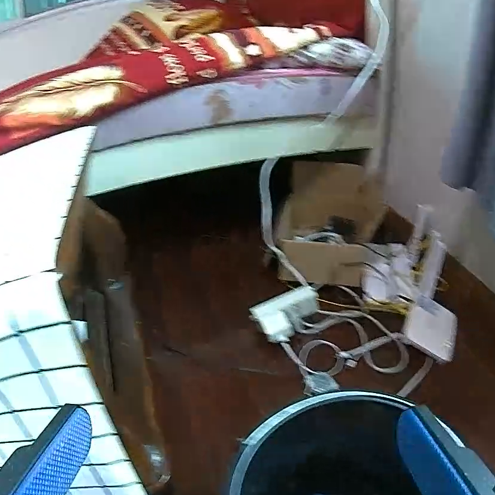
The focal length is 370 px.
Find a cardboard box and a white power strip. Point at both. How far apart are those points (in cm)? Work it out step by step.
Cardboard box: at (329, 242), depth: about 87.9 cm
White power strip: at (284, 310), depth: about 74.3 cm
Gap across the image: about 20.9 cm
Depth gap = 87.9 - 74.3 = 13.6 cm
Total distance = sqrt(gap across the image^2 + depth gap^2) = sqrt(20.9^2 + 13.6^2) = 24.9 cm
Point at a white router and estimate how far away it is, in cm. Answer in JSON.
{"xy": [430, 328], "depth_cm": 69.1}
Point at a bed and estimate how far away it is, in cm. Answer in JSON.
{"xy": [214, 86], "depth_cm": 68.5}
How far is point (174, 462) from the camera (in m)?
0.56
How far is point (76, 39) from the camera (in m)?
1.52
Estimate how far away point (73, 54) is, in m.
1.57
